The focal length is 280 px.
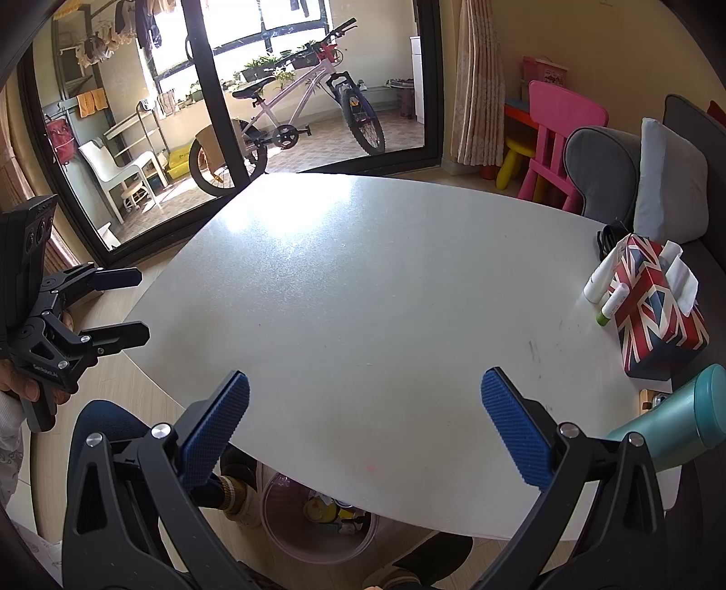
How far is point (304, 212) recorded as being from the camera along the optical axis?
501 mm

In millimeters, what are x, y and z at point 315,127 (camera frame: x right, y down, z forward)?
(-473, -1622, 2349)

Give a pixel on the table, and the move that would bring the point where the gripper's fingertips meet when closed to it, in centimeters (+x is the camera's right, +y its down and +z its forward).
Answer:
(363, 272), offset (-0.1, -6.5, 24.9)

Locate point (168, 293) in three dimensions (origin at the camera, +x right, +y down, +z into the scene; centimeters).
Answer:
(-34.5, -0.2, 40.7)

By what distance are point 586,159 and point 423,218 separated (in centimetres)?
46.6

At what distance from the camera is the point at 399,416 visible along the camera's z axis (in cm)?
25.0

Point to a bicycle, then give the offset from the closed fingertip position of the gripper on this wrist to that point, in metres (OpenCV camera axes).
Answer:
[292,116], offset (-0.419, -1.078, 1.234)

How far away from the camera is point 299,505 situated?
1.647ft

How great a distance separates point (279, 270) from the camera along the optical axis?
40.3cm

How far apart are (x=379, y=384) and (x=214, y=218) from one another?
514 millimetres

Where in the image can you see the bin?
[291,540]

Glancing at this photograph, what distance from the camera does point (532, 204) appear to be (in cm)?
44.9

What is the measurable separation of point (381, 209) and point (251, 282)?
0.252 metres

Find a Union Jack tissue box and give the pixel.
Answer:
[658,309]

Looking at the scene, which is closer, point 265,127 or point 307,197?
point 307,197

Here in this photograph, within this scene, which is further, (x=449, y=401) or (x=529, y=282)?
(x=529, y=282)

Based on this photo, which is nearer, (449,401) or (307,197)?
(449,401)

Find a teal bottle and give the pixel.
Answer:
(672, 427)

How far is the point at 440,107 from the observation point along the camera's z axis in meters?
1.229

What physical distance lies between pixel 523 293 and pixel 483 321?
0.078 metres

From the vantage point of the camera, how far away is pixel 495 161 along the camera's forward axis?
1211 mm

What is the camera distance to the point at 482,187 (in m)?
1.329
